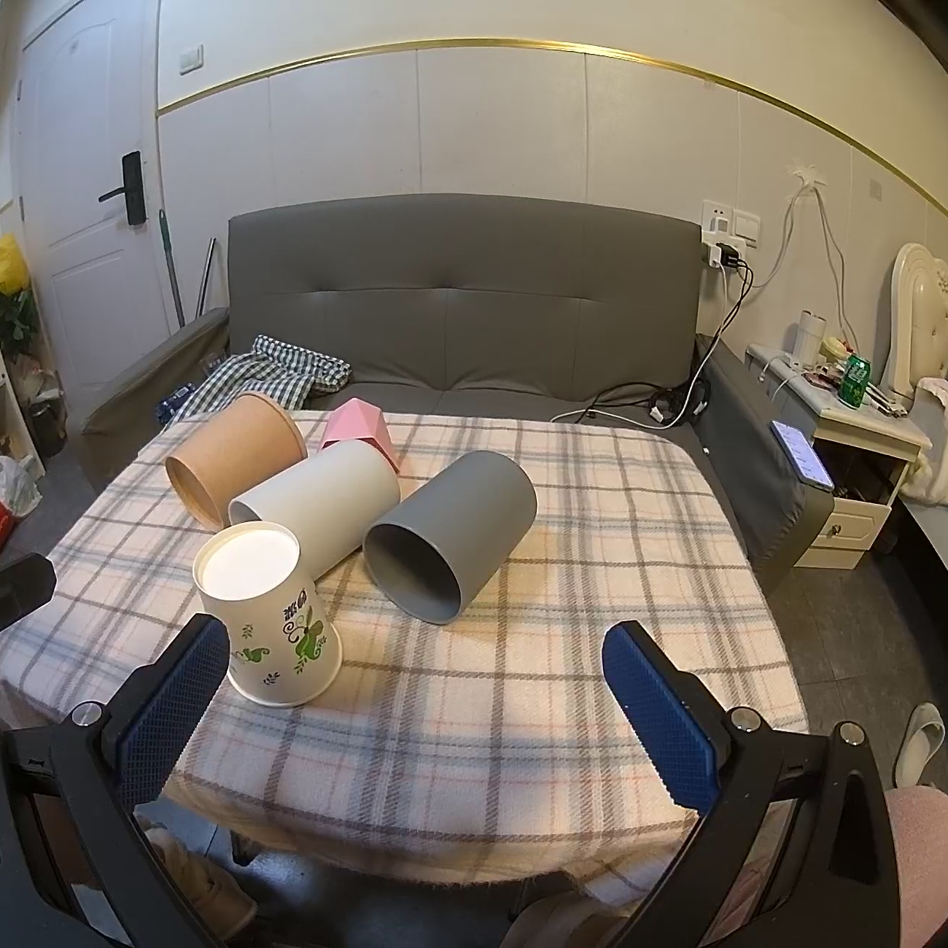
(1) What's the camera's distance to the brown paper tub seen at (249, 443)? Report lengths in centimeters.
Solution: 31.2 cm
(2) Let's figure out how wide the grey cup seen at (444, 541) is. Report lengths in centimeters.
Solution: 6.4 cm
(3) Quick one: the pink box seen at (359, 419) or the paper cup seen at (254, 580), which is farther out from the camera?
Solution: The pink box
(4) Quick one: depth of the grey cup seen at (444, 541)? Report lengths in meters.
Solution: 0.227 m
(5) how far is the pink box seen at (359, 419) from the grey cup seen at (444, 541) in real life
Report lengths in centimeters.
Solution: 15.9 cm
